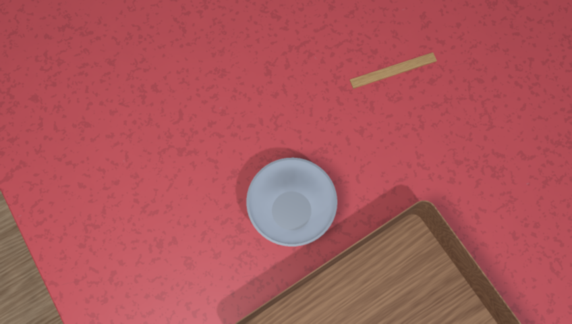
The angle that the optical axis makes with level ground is 74 degrees.
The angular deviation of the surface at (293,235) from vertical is 32 degrees.
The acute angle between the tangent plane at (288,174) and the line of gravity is 28 degrees.
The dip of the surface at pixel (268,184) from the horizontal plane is 61 degrees.
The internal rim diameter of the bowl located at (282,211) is 11.9 cm.
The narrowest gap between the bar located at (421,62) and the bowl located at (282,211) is 16.6 cm.
